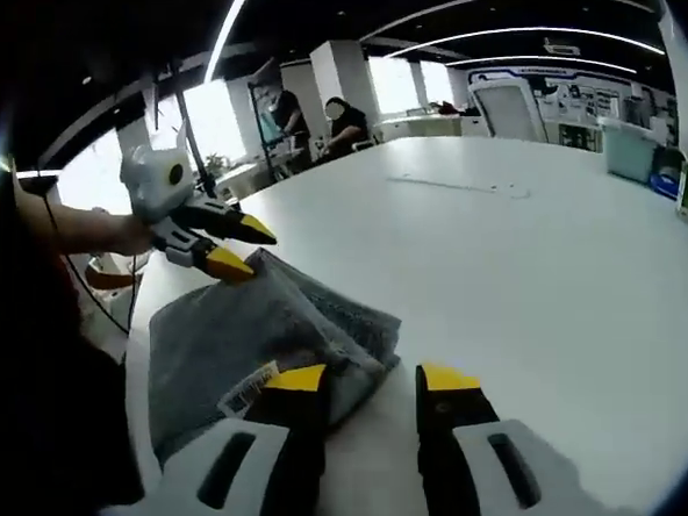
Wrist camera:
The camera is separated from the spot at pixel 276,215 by 0.486m.
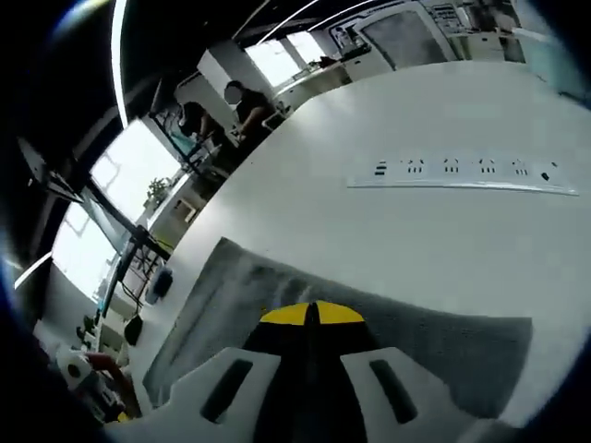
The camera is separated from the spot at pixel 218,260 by 0.273m.
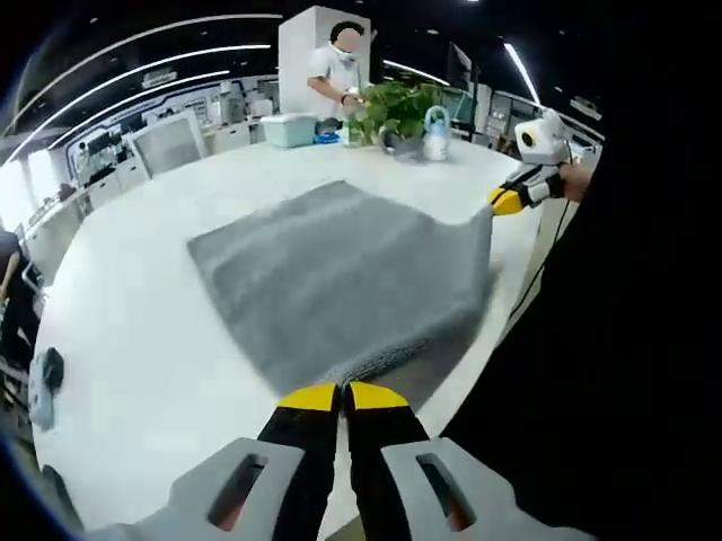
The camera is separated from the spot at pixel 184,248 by 0.312m.
